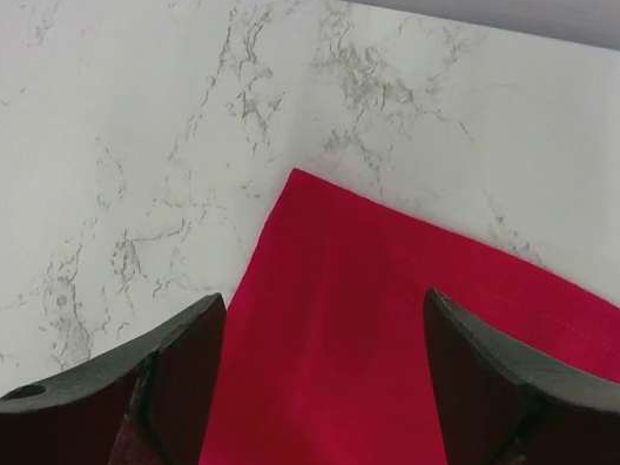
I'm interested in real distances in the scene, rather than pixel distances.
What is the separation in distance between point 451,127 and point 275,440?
0.452ft

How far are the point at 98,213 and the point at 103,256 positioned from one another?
0.018 m

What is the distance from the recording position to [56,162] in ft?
0.632

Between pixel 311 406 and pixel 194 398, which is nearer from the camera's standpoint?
pixel 194 398

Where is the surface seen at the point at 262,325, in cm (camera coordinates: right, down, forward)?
(-1.8, 3.6, 17.9)

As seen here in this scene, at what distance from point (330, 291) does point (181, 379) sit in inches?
3.21

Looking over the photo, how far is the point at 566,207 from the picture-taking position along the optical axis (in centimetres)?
16.8

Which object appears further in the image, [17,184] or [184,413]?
[17,184]

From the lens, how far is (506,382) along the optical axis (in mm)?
79

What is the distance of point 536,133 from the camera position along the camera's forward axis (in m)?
0.171

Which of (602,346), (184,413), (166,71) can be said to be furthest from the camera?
(166,71)

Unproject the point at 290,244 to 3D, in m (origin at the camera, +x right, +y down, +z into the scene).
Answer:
(-0.007, 0.005, 0.179)

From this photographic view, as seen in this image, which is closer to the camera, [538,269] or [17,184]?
[538,269]

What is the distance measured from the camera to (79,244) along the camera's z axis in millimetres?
190

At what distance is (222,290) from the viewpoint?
182 millimetres

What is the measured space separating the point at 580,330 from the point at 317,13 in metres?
0.157

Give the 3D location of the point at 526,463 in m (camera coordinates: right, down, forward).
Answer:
(0.035, 0.037, 0.071)

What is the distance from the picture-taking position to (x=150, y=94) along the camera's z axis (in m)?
0.189

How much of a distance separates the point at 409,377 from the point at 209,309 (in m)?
0.084

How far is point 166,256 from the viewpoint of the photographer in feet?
0.608

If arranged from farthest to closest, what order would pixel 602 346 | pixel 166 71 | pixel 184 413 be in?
pixel 166 71 > pixel 602 346 > pixel 184 413

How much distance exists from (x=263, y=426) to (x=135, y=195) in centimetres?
10.5

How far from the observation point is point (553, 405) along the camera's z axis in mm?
63
